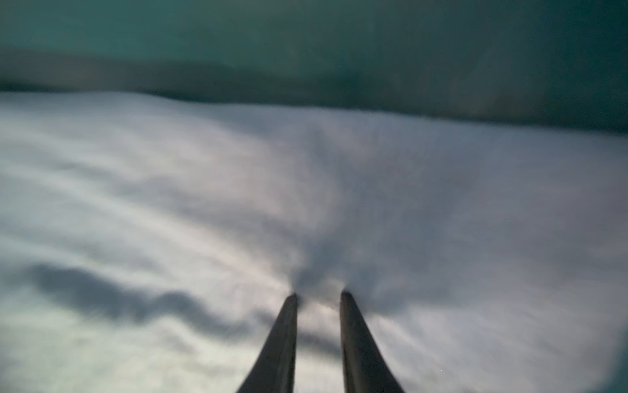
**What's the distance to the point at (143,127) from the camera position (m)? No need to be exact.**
Around 0.07 metres

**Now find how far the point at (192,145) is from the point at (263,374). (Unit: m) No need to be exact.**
Around 0.07 metres

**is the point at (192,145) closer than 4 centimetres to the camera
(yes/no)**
No

